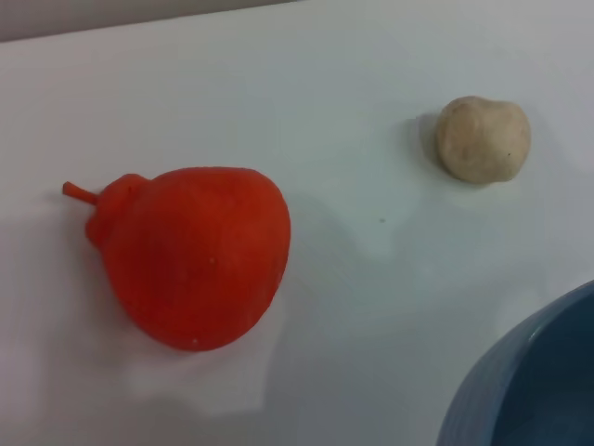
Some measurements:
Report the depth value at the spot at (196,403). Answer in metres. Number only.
0.247

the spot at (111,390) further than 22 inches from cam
No

